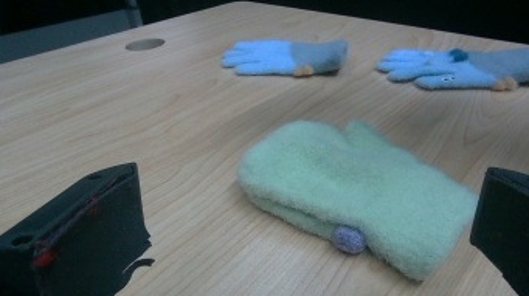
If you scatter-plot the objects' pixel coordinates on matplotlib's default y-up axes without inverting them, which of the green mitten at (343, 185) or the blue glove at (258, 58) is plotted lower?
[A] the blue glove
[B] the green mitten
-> [A]
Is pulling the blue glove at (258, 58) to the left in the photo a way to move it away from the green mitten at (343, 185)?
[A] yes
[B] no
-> [A]
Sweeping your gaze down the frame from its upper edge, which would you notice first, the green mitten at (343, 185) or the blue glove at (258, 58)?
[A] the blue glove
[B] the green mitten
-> [A]
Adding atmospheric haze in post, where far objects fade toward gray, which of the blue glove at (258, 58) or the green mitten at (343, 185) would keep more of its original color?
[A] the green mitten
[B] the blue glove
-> [A]
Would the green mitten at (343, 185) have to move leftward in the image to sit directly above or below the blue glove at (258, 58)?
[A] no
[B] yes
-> [B]
